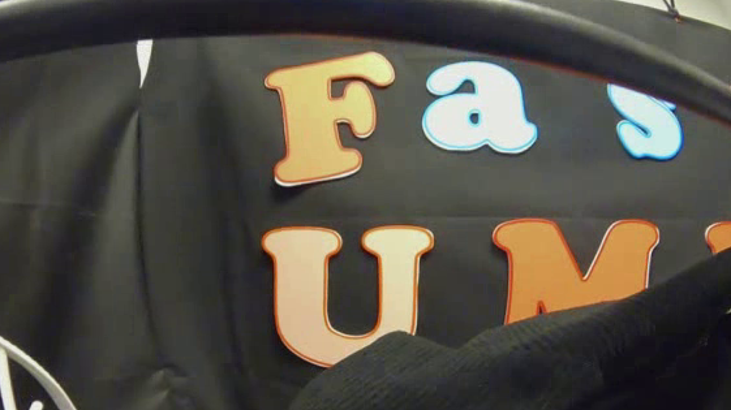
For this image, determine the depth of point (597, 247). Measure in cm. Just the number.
80.4
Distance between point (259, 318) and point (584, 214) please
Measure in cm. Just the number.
76.7
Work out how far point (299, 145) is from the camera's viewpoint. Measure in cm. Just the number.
95.8
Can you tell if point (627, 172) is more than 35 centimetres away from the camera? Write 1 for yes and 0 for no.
1
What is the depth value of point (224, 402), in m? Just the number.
0.818
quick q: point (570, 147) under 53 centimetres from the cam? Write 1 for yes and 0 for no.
0
